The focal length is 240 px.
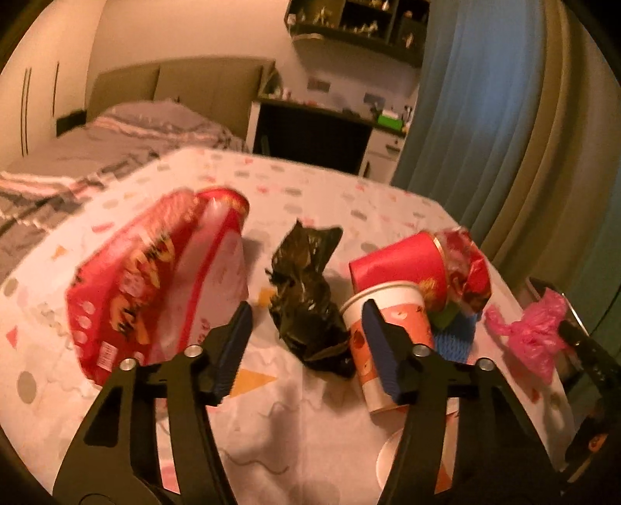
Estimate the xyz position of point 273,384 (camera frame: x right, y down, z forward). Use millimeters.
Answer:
(-24, 99, 149)

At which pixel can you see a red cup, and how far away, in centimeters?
[399, 264], 19.5 centimeters

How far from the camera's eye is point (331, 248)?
0.214 metres

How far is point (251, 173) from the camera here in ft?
1.558

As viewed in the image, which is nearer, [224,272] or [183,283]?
[183,283]

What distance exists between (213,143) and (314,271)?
4.119ft

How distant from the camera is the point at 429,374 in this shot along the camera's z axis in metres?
0.060

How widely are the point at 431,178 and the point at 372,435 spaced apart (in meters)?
1.060

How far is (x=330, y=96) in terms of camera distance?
5.289 ft

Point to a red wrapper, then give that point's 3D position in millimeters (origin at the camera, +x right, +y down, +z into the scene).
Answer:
(465, 268), at (140, 19, 176)

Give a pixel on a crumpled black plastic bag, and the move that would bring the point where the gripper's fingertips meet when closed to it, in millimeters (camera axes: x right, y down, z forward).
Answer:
[306, 295], offset (-1, -3, 25)

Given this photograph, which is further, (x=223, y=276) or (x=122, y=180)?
(x=122, y=180)

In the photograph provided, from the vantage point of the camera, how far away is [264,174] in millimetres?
488

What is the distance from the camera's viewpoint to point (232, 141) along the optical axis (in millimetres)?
1262

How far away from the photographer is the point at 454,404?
0.483ft

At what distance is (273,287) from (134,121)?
167.1cm

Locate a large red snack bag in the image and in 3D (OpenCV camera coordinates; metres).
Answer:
(155, 280), at (-0.097, 0.021, 0.127)

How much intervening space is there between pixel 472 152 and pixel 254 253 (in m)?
0.832

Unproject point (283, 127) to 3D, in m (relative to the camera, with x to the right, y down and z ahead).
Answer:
(-0.170, -0.838, 1.502)

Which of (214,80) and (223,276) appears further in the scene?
(214,80)

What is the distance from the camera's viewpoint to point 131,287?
0.375 feet
